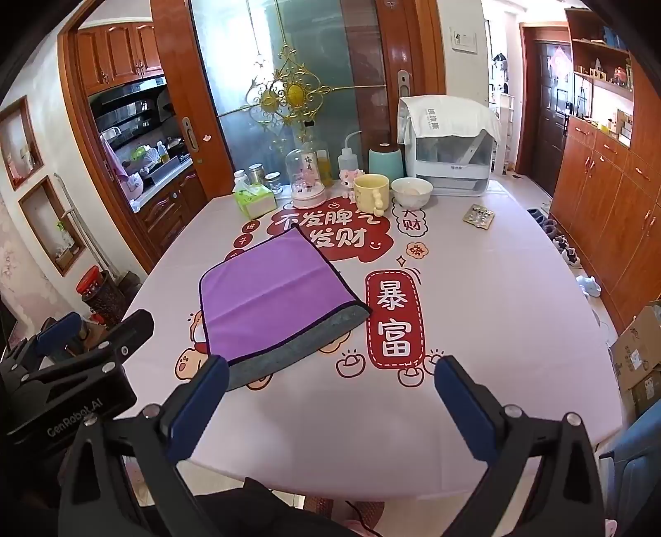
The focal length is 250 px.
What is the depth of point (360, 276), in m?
0.503
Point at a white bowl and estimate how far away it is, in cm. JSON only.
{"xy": [412, 191], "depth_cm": 63.5}
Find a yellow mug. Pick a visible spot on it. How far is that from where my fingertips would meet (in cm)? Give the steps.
Where the fingertips would meet: at (333, 353), depth ≈ 12.9 cm
Yellow mug: at (368, 185), depth ≈ 64.9 cm
Forward = object depth - fingertip depth = 64.9 - 12.9 = 52.0 cm
Right of the fingertips ≈ 9.9 cm
Down from the fingertips ≈ -30.6 cm
Distance = √(forward² + right² + down²) = √(52.0² + 9.9² + (-30.6)²) = 61.1 cm
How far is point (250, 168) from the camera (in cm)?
77.9
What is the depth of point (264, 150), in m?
0.826
